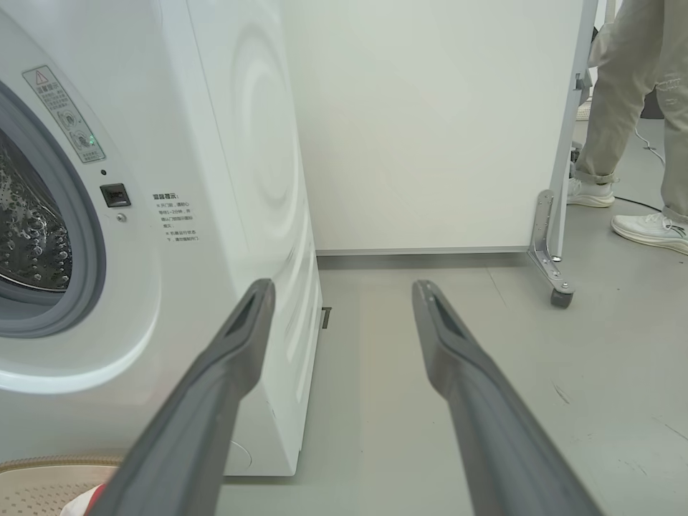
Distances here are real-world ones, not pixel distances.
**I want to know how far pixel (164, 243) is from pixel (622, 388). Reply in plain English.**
It's about 76.3 centimetres.

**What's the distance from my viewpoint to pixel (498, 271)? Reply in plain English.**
It's roughly 97.7 centimetres from the lens.

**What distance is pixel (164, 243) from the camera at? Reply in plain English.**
Close to 30.1 centimetres.

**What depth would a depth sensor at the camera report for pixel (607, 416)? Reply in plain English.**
Roughly 58.5 centimetres from the viewpoint.

